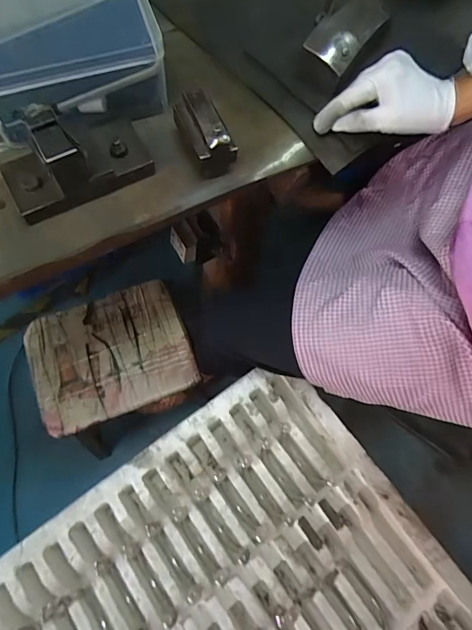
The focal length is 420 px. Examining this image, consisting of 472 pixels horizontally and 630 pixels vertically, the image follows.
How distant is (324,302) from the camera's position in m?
0.50

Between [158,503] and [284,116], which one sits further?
[158,503]

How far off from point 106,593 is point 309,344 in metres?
0.39

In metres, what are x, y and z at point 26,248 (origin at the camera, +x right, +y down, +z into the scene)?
(-0.188, -0.060, 0.373)

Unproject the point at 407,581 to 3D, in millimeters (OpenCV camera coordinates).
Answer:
(214, 333, 539)

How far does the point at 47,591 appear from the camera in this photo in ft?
1.65

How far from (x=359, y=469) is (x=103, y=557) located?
1.098ft

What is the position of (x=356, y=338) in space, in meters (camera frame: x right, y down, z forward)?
(0.138, 0.027, 0.486)

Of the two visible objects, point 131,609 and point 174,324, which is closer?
point 131,609

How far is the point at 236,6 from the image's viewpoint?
0.55 metres

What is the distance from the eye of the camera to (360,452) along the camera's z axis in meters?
0.56

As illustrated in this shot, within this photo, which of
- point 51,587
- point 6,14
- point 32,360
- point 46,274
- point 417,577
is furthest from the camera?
point 32,360

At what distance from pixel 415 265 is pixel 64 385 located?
594mm

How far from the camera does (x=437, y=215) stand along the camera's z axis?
0.51 metres

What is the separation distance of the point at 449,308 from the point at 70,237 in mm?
391

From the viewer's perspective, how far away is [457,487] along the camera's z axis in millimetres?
1109

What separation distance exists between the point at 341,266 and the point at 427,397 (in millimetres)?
190

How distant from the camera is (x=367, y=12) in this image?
44.6cm

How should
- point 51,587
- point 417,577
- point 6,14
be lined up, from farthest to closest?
point 417,577, point 51,587, point 6,14

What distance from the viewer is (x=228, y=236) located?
73.4cm

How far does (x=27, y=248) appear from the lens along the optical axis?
1.226ft

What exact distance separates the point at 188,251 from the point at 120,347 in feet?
0.71

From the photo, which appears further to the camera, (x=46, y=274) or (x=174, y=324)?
(x=174, y=324)
